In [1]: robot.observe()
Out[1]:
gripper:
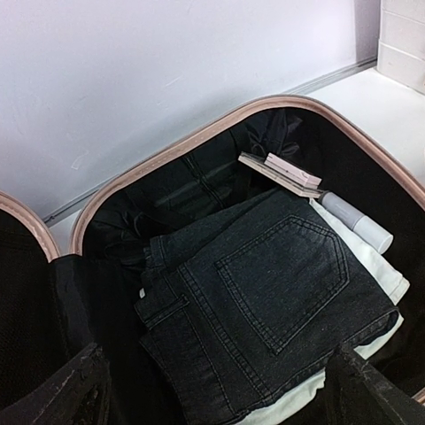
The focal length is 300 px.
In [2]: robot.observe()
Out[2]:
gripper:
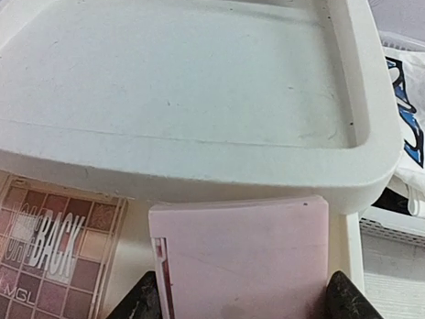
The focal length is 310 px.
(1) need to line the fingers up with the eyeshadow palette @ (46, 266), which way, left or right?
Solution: For the eyeshadow palette @ (46, 266), it's left.
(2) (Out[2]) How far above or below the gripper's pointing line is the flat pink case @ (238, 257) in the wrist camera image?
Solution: Jog 0.024 m up.
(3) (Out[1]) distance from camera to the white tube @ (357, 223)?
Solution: Close to 0.353 m.
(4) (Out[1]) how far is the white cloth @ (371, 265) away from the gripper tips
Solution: Distance is 0.289 m.
